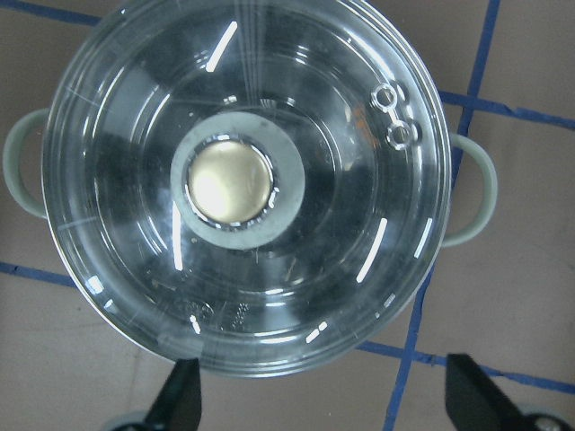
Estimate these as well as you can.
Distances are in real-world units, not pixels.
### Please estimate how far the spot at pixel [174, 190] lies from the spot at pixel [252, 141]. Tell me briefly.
About 4.8cm apart.

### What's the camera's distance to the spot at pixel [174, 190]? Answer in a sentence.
I'd say 20.9cm.

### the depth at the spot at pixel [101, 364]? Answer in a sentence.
I'd say 40.0cm.

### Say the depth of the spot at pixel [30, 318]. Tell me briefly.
Looks like 39.6cm.

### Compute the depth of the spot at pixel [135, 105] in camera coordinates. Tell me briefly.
28.0cm.

